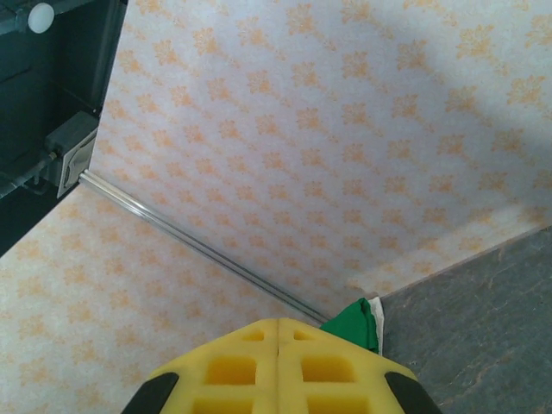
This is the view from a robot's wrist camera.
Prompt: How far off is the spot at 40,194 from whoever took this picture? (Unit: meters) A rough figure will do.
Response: 4.21 m

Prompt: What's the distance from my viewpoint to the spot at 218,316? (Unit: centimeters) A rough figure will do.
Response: 99 cm

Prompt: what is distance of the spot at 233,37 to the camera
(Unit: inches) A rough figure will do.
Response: 24 in

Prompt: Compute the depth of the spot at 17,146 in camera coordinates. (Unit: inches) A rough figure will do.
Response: 144 in

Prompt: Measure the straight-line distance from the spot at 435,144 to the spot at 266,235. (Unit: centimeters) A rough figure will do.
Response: 51 cm

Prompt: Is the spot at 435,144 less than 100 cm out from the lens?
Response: Yes

